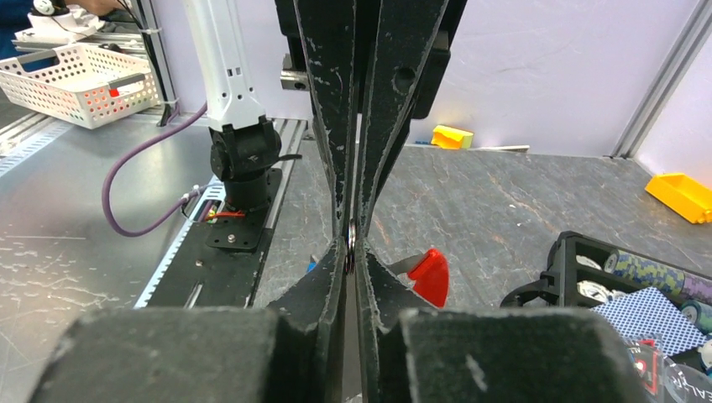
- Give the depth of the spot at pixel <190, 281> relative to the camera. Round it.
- 18in
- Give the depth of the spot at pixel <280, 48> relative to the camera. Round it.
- 28in
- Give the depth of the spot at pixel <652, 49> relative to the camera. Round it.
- 27in
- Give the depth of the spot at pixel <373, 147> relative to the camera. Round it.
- 5in
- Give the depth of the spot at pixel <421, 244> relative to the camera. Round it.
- 21in
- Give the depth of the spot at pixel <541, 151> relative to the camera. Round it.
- 33in
